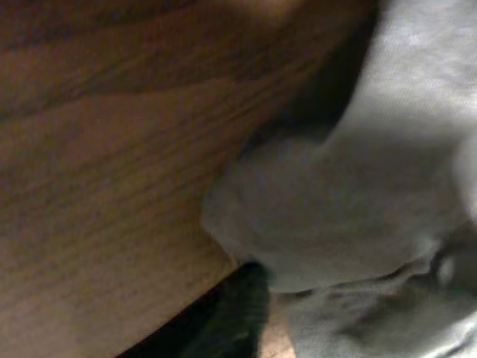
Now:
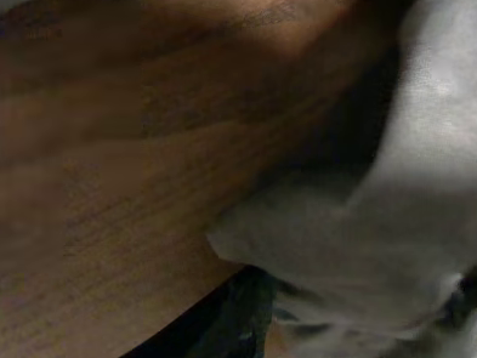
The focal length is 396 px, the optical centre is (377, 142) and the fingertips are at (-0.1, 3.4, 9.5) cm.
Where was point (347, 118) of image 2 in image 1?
[335, 77]
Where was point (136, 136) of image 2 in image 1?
[133, 91]
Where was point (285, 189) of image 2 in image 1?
[275, 143]
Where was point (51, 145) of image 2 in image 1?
[52, 98]
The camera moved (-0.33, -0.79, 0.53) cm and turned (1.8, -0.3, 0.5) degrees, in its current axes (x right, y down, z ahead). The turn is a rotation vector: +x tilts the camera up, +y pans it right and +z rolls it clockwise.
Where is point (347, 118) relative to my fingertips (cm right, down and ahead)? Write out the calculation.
In image 1: (335, 77)
Lens distortion: small
Without the rotation = (335, 77) rotated by (-1.8, 0.3, -0.5) degrees = (337, 90)
Shift in y = 90 - 118 = -28 px
Pixels from centre = 90 - 142 = -52 px
Depth = (focal length * move down - pixels from centre * move ahead) / shift = (396 * (-0.79) - (-52) * 0.53) / (-28) = (-312.84 - (-27.56)) / (-28) = -285.28 / (-28) = 10.2 cm
Right of the camera = (x - centre x) * depth / focal length = (347 - 377) * 10.2 / 396 = -0.8 cm
Down from the camera = (y - centre y) * depth / focal length = (118 - 142) * 10.2 / 396 = -0.6 cm
Offset = (right, down, depth) - fingertips = (-0.8, -0.6, 10.2) - (-0.1, 3.4, 9.5) = (-0.7, -4.0, 0.7) cm
Would closing now pinch that exact spot? no
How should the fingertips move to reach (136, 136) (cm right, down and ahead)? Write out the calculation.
In image 1: (133, 91)
Lens distortion: small
Without the rotation = (133, 91) rotated by (-1.8, 0.3, -0.5) degrees = (136, 106)
Shift in y = 106 - 136 = -30 px
Pixels from centre = 106 - 142 = -36 px
Depth = (focal length * move down - pixels from centre * move ahead) / shift = (396 * (-0.79) - (-36) * 0.53) / (-30) = (-312.84 - (-19.08)) / (-30) = -293.76 / (-30) = 9.8 cm
Right of the camera = (x - centre x) * depth / focal length = (136 - 377) * 9.8 / 396 = -6.0 cm
Down from the camera = (y - centre y) * depth / focal length = (136 - 142) * 9.8 / 396 = -0.1 cm
Offset = (right, down, depth) - fingertips = (-6.0, -0.1, 9.8) - (-0.1, 3.4, 9.5) = (-5.9, -3.5, 0.3) cm
Would closing now pinch that exact spot? no
